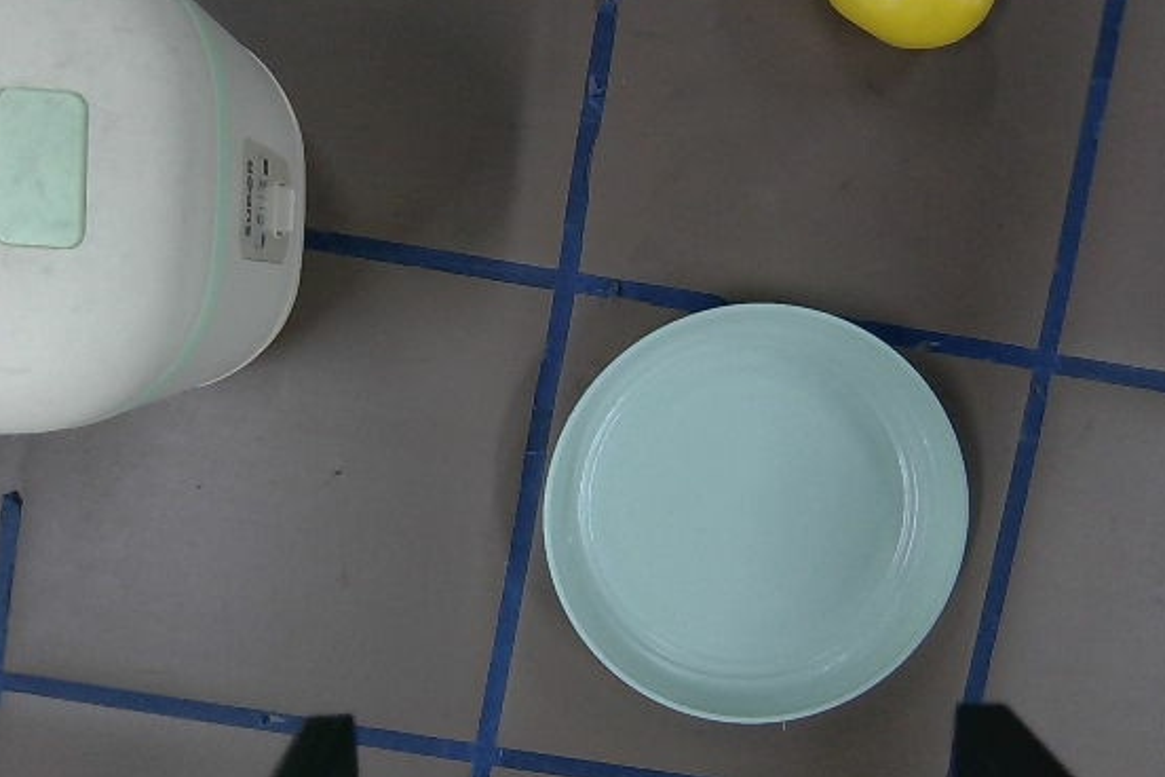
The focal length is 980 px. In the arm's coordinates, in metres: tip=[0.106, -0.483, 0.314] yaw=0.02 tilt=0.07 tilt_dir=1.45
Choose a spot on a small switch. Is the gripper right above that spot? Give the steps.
Small switch: pixel (277, 201)
Where the gripper would land: (598, 479)
Error right in the picture: about -0.128 m
Error up in the picture: about 0.124 m
Picture right, in the arm's axes = (cos(yaw), sin(yaw)) = (cos(0.02), sin(0.02)) = (1.000, 0.020)
Picture up, in the arm's axes = (-sin(yaw), cos(yaw)) = (-0.020, 1.000)
Move = error right * picture right + error up * picture up = -0.128 * (1.000, 0.020) + 0.124 * (-0.020, 1.000) = (-0.130, 0.121) m
Goal = tip + move = (0.106, -0.483) + (-0.130, 0.121) = (-0.024, -0.362) m
Distance to move = sqrt((-0.130)^2 + 0.121^2) = 0.178 m
Lined up (within 0.02 m)? 0.178 >= 0.02, so no
